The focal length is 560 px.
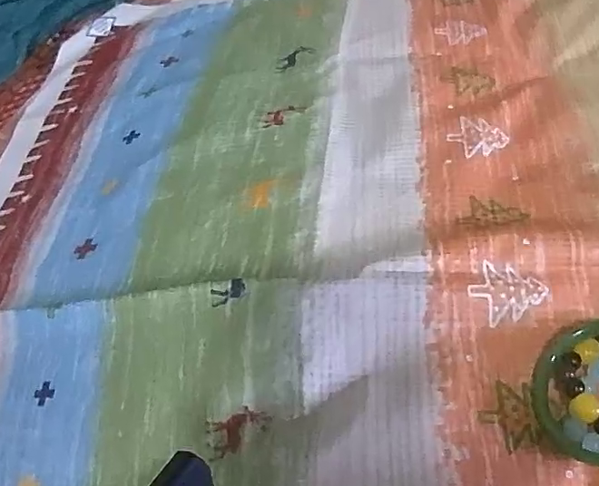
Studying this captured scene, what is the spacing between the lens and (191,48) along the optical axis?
0.532 m

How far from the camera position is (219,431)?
26.7 cm

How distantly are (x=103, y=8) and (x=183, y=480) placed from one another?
27.52 inches

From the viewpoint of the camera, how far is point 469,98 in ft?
1.273

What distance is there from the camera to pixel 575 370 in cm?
24.1

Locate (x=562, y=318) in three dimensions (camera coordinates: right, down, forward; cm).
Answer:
(13.5, 3.8, 26.4)

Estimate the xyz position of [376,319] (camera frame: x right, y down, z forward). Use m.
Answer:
(0.039, 0.039, 0.281)

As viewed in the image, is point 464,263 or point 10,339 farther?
point 10,339

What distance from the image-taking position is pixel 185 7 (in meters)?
0.611

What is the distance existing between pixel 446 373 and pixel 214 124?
0.273 meters

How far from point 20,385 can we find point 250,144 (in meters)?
0.229

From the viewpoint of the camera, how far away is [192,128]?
1.435 ft

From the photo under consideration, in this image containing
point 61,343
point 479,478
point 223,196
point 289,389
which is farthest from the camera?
point 223,196

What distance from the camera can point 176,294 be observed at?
317 millimetres

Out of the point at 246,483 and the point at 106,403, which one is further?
the point at 106,403

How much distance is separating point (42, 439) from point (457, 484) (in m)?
0.236

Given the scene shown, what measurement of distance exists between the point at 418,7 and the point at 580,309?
0.342m

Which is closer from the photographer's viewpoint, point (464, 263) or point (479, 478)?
point (479, 478)

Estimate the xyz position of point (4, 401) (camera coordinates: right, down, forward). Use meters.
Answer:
(-0.198, 0.093, 0.317)

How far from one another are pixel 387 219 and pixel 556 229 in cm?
10.0

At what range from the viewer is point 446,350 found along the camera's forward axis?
26.6 centimetres

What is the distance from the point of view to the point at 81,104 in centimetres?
52.2

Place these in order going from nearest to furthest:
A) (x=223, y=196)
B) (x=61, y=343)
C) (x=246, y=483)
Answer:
1. (x=246, y=483)
2. (x=61, y=343)
3. (x=223, y=196)
